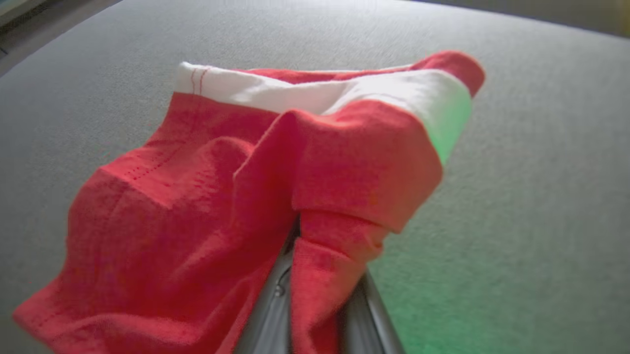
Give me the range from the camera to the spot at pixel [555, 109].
It's roughly 6in from the lens.
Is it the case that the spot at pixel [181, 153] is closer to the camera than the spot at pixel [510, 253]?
No
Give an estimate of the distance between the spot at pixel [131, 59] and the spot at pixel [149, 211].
I get 9in.
